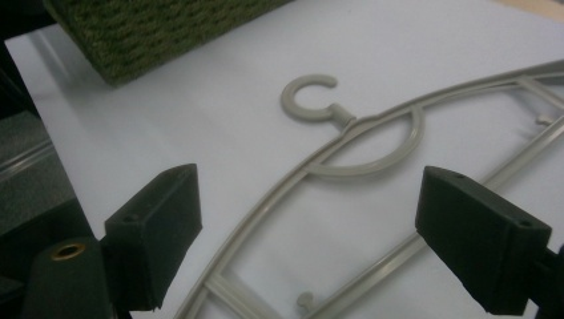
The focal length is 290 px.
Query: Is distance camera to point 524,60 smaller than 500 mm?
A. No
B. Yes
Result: B. Yes
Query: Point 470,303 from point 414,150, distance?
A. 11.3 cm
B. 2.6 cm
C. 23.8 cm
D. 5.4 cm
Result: A. 11.3 cm
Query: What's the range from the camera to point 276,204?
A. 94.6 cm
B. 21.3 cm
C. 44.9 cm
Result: B. 21.3 cm
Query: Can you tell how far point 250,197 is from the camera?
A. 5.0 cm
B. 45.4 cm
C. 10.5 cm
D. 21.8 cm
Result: D. 21.8 cm
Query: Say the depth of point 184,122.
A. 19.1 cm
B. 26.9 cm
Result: B. 26.9 cm
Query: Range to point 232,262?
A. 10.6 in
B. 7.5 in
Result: B. 7.5 in
